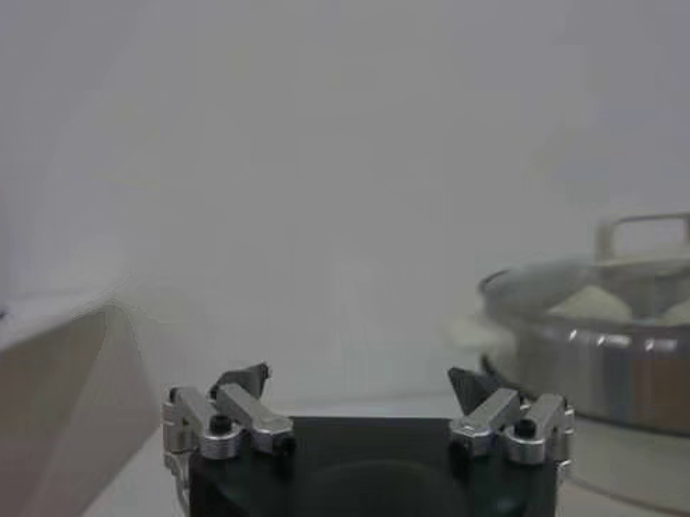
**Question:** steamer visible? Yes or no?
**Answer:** Yes.

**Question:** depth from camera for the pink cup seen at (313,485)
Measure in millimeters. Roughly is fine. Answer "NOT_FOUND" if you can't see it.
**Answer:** NOT_FOUND

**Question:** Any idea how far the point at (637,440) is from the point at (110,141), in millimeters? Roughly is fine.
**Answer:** 748

